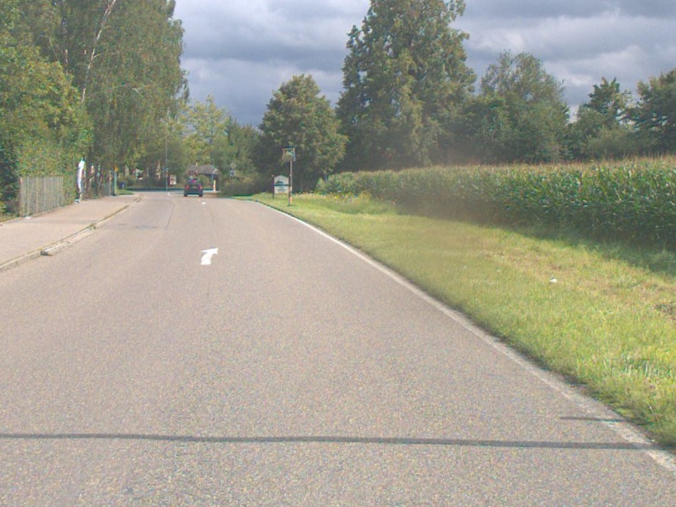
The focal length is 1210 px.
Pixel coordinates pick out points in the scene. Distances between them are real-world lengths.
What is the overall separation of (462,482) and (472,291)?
9.72m

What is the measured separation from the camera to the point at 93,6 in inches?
2597

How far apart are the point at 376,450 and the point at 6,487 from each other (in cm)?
209

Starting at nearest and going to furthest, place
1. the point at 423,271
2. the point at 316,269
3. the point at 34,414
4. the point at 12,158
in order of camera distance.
1. the point at 34,414
2. the point at 423,271
3. the point at 316,269
4. the point at 12,158

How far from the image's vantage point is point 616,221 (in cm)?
2942

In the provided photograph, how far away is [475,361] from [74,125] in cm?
4025

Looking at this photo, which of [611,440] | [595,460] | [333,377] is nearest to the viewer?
[595,460]

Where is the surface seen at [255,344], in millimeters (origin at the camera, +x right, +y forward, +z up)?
(-786, 11642, -823)

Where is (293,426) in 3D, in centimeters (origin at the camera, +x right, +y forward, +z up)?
(-28, 773, -104)

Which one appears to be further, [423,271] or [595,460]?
[423,271]

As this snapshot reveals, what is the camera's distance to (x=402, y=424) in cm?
779

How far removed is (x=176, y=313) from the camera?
557 inches

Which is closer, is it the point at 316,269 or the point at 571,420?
the point at 571,420

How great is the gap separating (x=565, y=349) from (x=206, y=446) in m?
4.30

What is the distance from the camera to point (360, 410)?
8.22m

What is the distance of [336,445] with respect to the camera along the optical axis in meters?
7.14

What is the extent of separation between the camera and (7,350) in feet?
36.2

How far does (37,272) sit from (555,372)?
12.4 m

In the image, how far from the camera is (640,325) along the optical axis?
12.8 m

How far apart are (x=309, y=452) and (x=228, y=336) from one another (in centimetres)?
541

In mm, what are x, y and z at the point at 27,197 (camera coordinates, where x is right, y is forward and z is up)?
(-10295, 39858, 1761)

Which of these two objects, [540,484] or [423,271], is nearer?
[540,484]

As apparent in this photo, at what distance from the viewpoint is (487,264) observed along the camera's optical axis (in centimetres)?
2243
